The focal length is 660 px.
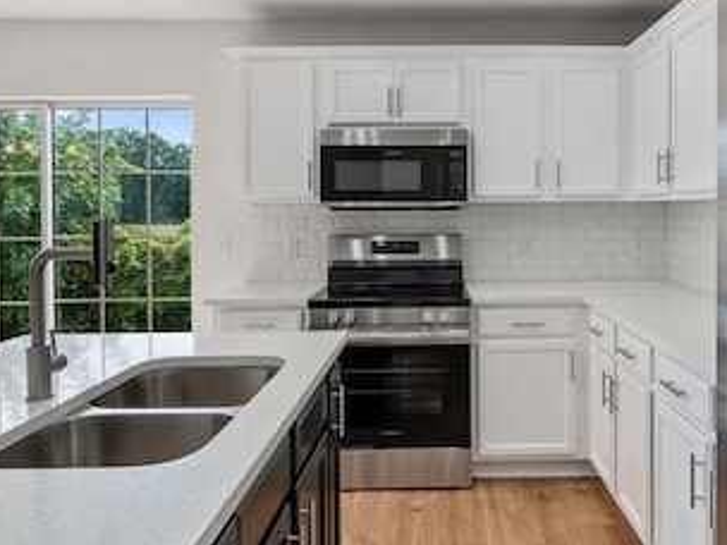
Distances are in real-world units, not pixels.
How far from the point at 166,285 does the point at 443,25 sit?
226 cm

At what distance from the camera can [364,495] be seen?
321 cm

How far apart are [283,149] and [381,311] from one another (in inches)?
40.5

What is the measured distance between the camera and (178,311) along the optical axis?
417 cm

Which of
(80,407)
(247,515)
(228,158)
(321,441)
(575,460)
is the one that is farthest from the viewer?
(228,158)

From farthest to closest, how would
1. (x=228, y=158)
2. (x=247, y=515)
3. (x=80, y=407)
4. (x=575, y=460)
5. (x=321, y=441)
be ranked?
(x=228, y=158), (x=575, y=460), (x=321, y=441), (x=80, y=407), (x=247, y=515)

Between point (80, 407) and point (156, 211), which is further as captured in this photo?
point (156, 211)

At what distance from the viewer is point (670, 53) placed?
2580mm

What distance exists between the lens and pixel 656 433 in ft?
7.12

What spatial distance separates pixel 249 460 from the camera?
1.17 meters

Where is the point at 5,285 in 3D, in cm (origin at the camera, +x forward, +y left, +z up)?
(426, 208, -5)

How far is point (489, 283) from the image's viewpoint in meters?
3.70

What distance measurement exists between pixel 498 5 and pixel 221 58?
1639 mm

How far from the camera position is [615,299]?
294 cm

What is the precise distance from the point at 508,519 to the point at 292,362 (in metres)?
1.58

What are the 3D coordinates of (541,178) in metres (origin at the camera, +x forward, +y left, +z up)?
(3.37, -0.96, 0.51)

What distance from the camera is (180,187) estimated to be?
4.07m

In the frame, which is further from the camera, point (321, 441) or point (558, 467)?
point (558, 467)

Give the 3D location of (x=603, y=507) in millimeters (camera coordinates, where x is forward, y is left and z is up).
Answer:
(2951, -1100, -1055)

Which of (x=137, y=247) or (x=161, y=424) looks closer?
(x=161, y=424)

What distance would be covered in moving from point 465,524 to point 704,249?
67.9 inches

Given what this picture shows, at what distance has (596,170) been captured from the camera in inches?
131

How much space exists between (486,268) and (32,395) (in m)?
2.64
